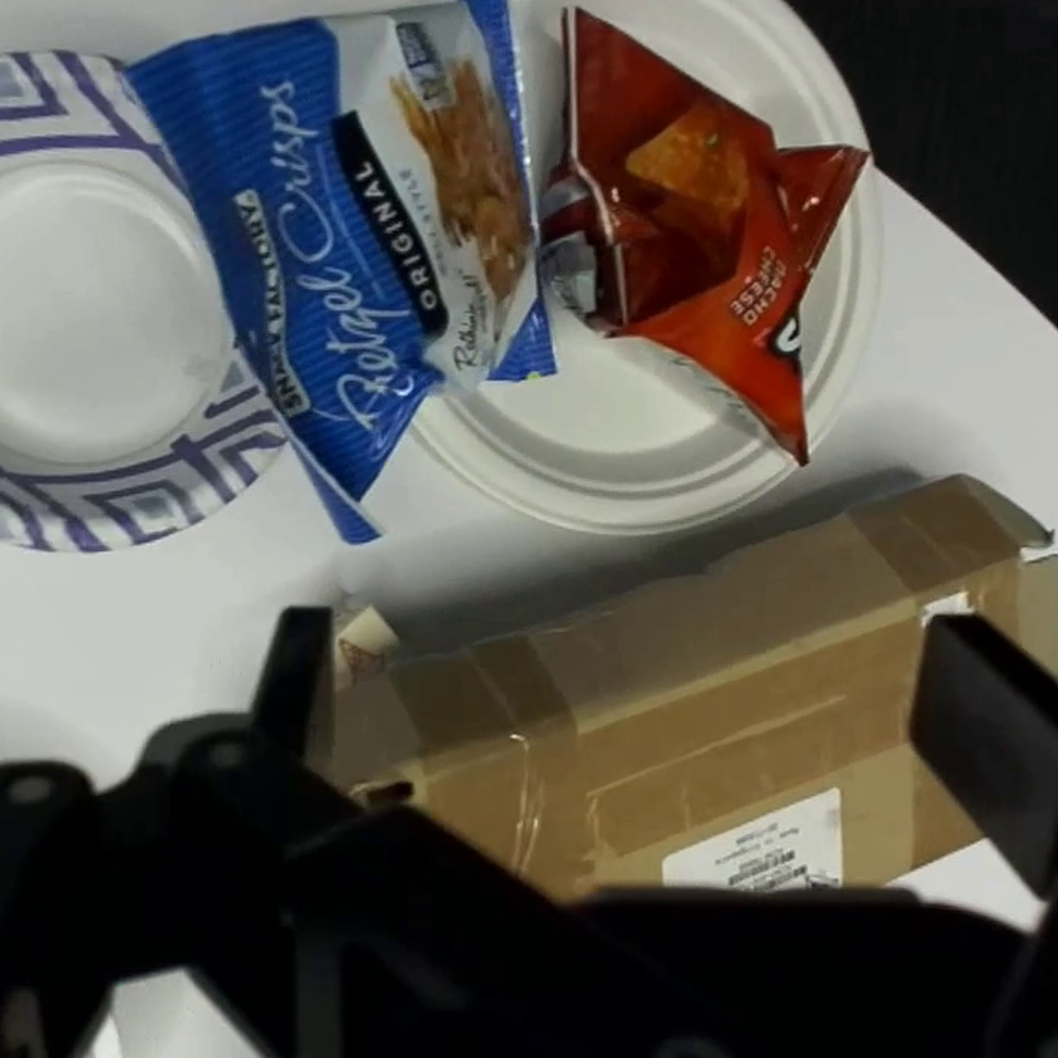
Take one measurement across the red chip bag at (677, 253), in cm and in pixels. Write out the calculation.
Physical span ≈ 8.1 cm
Edges: (635, 338), (749, 113)
Span in pixels = √((749 - 635)² + (338 - 113)²) = 252 px
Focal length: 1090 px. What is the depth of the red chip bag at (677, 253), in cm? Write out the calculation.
Distance = focal length × physical span / span in pixels = 1090 × 8.1 / 252 = 35.0 cm
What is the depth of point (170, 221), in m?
0.366
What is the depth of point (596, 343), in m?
0.421
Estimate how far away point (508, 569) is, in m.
0.417
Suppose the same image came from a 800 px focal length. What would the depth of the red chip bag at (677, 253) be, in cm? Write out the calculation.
Distance = focal length × physical span / span in pixels = 800 × 8.1 / 252 = 25.7 cm
